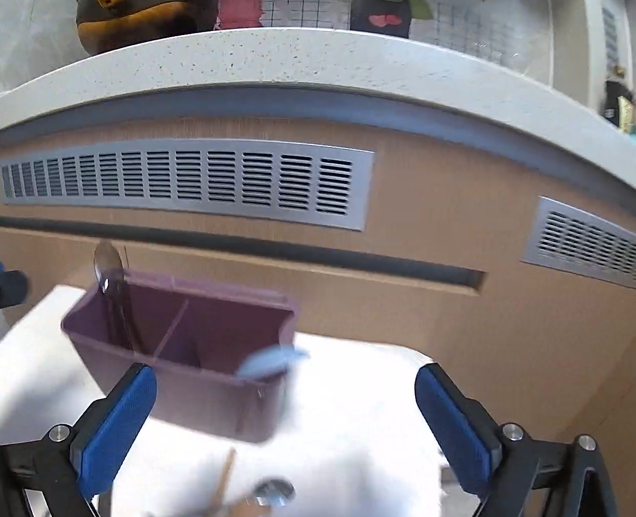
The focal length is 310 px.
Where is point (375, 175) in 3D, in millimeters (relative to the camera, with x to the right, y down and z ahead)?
(54, -77, 280)

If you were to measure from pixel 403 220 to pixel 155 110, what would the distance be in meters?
0.27

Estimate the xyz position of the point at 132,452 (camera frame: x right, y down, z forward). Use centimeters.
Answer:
(-15.4, 16.5, 19.3)

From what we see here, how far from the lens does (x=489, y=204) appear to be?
0.913ft

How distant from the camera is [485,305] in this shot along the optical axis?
1.076ft

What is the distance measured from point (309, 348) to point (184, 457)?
18.1 cm

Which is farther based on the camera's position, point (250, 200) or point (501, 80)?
point (250, 200)

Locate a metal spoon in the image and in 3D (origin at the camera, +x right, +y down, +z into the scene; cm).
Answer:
(275, 491), at (-2.8, 17.9, 19.1)

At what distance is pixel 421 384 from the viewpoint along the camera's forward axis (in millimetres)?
102

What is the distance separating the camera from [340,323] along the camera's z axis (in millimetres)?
354

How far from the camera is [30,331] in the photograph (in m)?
0.28

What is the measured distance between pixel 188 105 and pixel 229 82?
0.06 meters

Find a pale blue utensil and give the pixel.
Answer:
(269, 362)

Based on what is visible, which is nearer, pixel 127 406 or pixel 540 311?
pixel 127 406

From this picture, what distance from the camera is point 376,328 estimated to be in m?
0.35

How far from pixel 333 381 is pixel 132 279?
21.8cm

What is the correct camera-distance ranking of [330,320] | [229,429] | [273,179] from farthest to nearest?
1. [330,320]
2. [273,179]
3. [229,429]

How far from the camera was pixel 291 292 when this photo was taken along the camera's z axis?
1.126 feet

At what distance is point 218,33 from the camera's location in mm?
206
